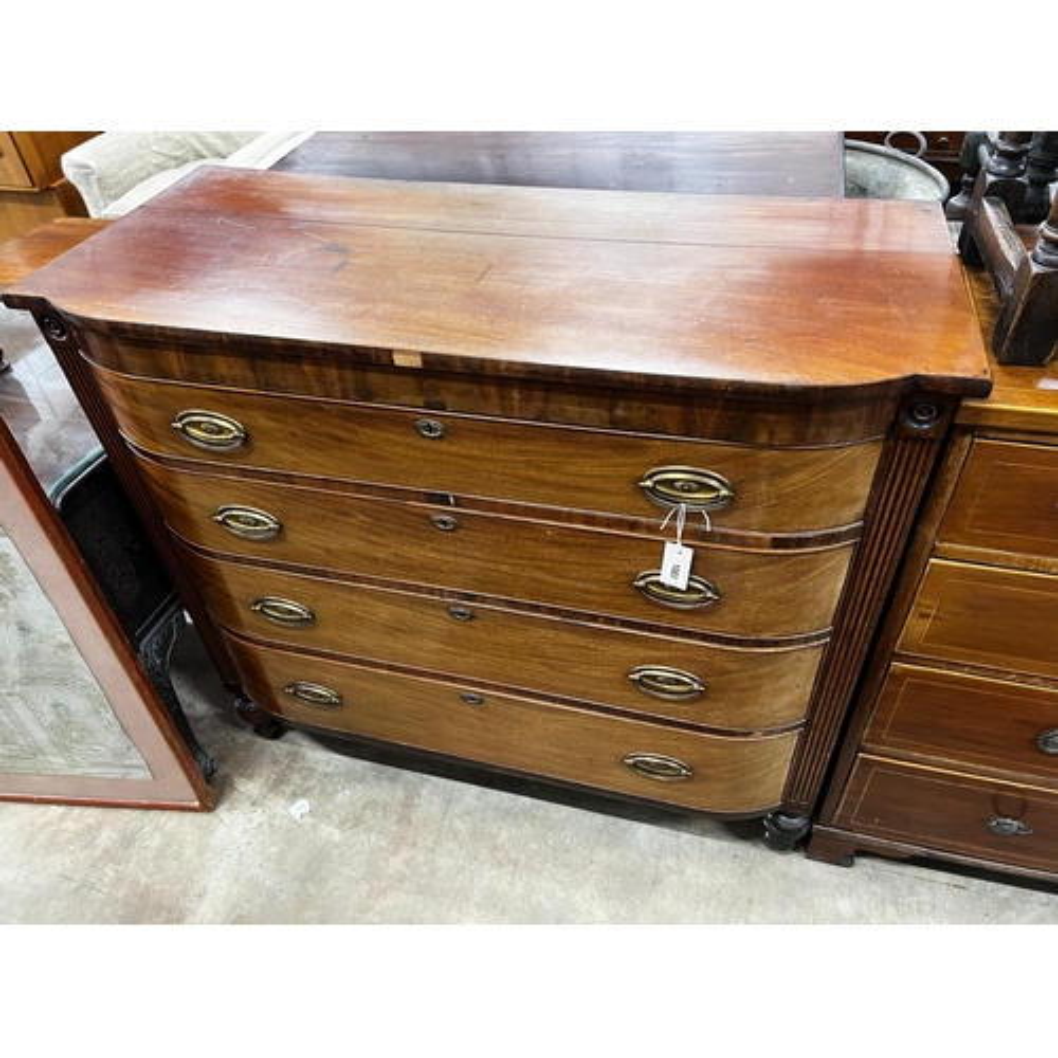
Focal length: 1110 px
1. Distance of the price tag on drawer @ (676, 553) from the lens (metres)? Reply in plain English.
I'd estimate 1.33 m.
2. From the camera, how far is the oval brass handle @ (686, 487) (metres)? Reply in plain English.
1.27 m from the camera.
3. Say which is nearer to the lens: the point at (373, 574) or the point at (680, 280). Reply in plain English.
I'd say the point at (680, 280).
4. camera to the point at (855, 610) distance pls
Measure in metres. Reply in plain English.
Roughly 1.38 m.
